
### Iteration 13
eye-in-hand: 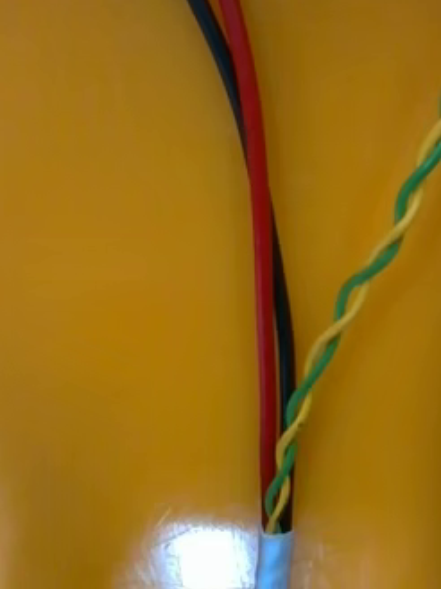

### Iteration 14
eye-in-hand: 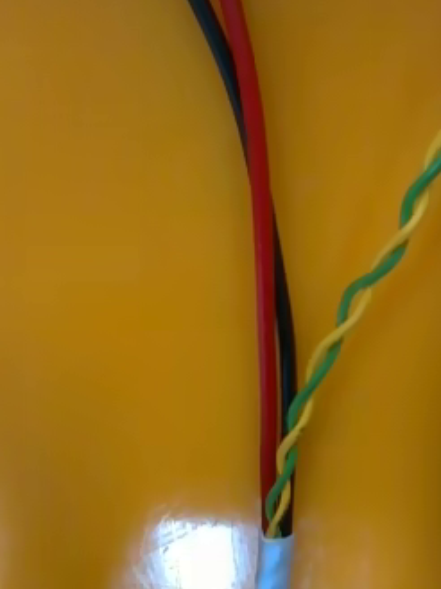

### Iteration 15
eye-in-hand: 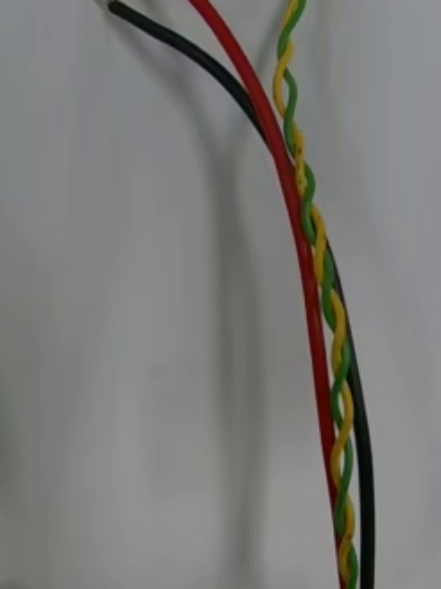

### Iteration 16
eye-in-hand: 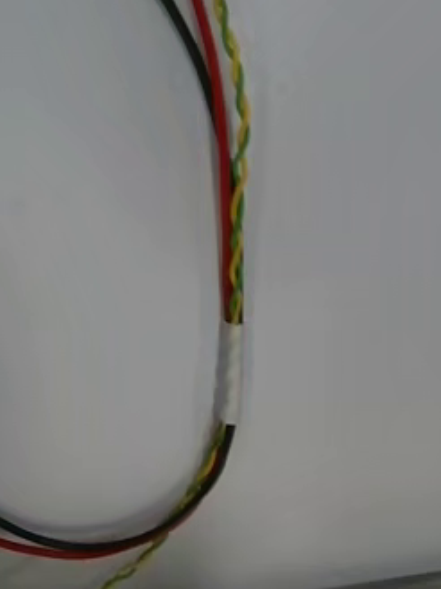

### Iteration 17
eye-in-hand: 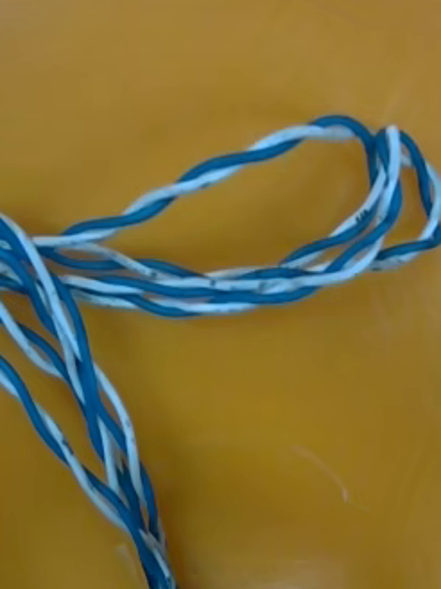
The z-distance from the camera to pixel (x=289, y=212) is 0.086 m.
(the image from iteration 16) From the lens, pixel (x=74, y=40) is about 0.125 m away.
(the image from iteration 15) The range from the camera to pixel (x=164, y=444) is 0.123 m.
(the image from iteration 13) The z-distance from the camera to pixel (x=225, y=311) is 0.083 m.
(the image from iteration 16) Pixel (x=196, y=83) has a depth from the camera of 0.132 m.
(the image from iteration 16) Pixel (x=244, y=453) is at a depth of 0.167 m.
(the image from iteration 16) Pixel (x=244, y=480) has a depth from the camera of 0.170 m.
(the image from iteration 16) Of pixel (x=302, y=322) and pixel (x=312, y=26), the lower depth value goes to pixel (x=312, y=26).
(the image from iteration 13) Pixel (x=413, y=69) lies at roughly 0.072 m from the camera.
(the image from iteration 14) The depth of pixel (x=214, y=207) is 0.078 m.
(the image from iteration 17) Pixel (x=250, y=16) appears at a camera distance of 0.082 m.
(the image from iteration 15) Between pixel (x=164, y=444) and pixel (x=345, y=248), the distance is 0.046 m.
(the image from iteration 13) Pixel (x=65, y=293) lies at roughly 0.085 m from the camera.
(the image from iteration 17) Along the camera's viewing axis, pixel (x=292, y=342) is 0.090 m out.
